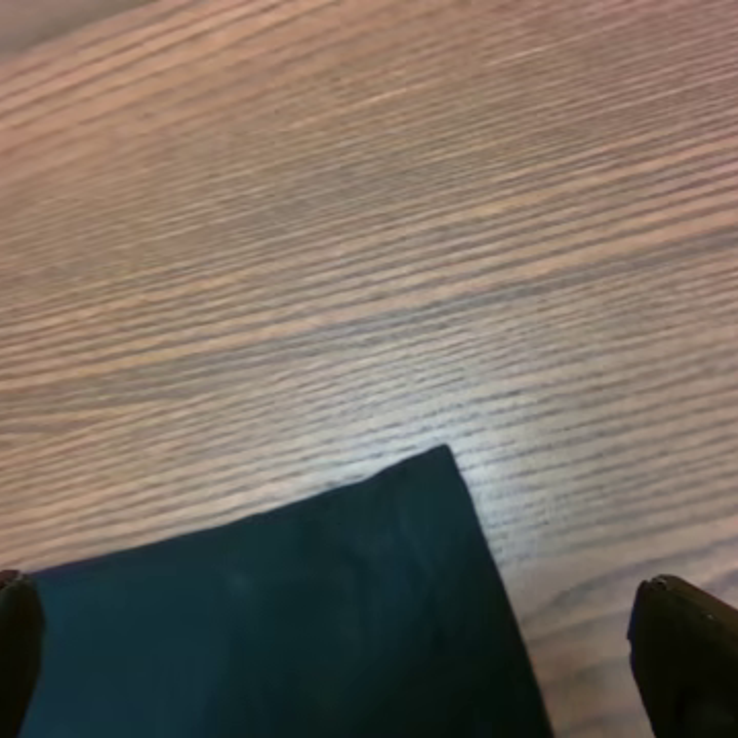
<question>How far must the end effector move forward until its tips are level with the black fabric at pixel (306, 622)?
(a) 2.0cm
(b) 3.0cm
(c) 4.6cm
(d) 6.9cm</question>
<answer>d</answer>
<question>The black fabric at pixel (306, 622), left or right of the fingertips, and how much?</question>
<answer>left 0.8cm</answer>
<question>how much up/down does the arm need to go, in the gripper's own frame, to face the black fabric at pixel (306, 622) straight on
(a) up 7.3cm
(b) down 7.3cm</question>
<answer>b</answer>
